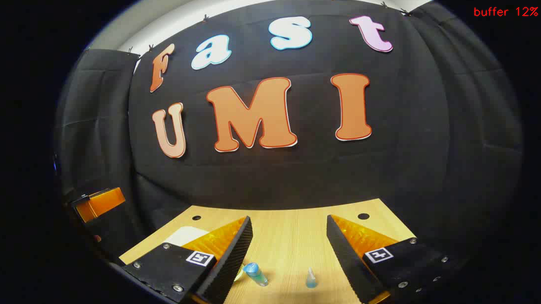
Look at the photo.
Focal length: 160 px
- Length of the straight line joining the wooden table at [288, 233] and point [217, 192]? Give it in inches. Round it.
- about 17 inches
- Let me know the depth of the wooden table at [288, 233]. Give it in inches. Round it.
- about 22 inches
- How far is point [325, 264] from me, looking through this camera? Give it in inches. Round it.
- about 14 inches
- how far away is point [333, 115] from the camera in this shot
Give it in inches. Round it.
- about 22 inches
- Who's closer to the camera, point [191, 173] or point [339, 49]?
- point [339, 49]
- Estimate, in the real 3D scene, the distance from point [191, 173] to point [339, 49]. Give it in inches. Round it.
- about 37 inches
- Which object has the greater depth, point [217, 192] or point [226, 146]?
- point [217, 192]
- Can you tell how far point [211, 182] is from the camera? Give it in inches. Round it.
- about 30 inches
